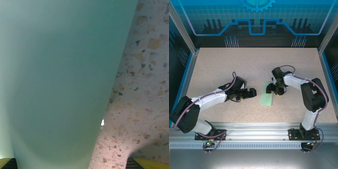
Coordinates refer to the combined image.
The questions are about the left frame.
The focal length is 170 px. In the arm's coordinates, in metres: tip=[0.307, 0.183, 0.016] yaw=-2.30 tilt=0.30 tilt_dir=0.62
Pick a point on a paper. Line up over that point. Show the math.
Paper: at (46, 83)
Where the gripper would land: (71, 166)
Error right in the picture ≈ -0.009 m
Error up in the picture ≈ 0.048 m
Picture right, in the arm's axes = (cos(yaw), sin(yaw)) = (cos(-2.30), sin(-2.30)) = (-0.666, -0.746)
Picture up, in the arm's axes = (-sin(yaw), cos(yaw)) = (0.746, -0.666)
Move = error right * picture right + error up * picture up = -0.009 * (-0.666, -0.746) + 0.048 * (0.746, -0.666) = (0.042, -0.025) m
New position = tip + move = (0.307, 0.183) + (0.042, -0.025) = (0.349, 0.158) m
Distance to move = sqrt(0.042^2 + (-0.025)^2) = 0.049 m
Lined up to begin with (within 0.02 m)? 0.049 >= 0.02, so no
